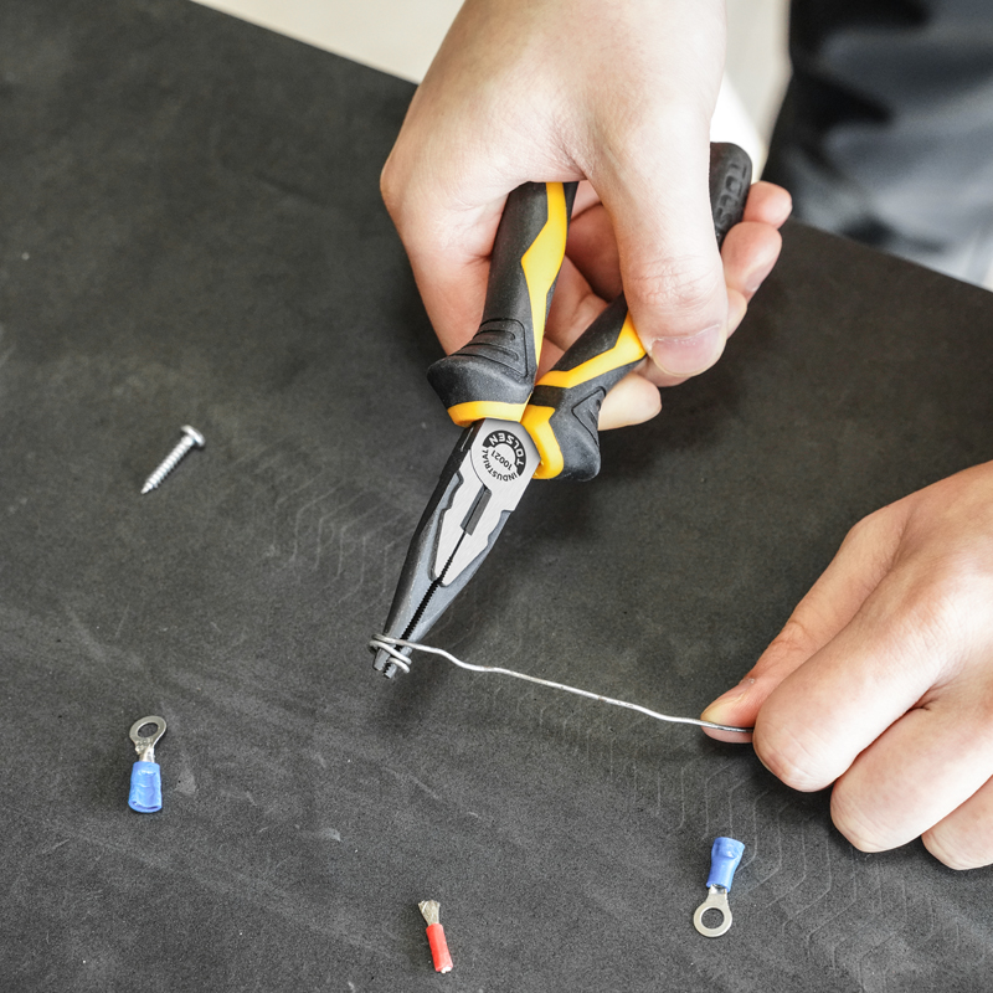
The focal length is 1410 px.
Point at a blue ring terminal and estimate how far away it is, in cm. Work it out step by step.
Pixel: (147, 766)
Edges: (144, 813), (148, 718)
Span in the image = √((148 − 144)² + (813 − 718)²) = 95 px
Actual span ≈ 2.4 cm
Depth = focal length × actual span ÷ span in the image = 1410 × 2.4 ÷ 95 = 35.6 cm
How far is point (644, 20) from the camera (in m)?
0.37
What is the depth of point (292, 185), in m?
0.46
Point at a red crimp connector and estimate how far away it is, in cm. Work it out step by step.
Pixel: (436, 936)
Edges: (426, 900), (444, 971)
Span in the image = √((444 − 426)² + (971 − 900)²) = 73 px
Actual span ≈ 1.7 cm
Depth = focal length × actual span ÷ span in the image = 1410 × 1.7 ÷ 73 = 32.8 cm
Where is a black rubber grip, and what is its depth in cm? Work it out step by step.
Pixel: (586, 394)
Edges: (539, 476), (742, 150)
Span in the image = √((742 − 539)² + (476 − 150)²) = 384 px
Actual span ≈ 10.1 cm
Depth = focal length × actual span ÷ span in the image = 1410 × 10.1 ÷ 384 = 37.1 cm
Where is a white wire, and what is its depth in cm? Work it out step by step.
Pixel: (462, 664)
Edges: (369, 642), (749, 731)
Span in the image = √((749 − 369)² + (731 − 642)²) = 390 px
Actual span ≈ 9.6 cm
Depth = focal length × actual span ÷ span in the image = 1410 × 9.6 ÷ 390 = 34.7 cm
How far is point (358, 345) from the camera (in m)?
0.42
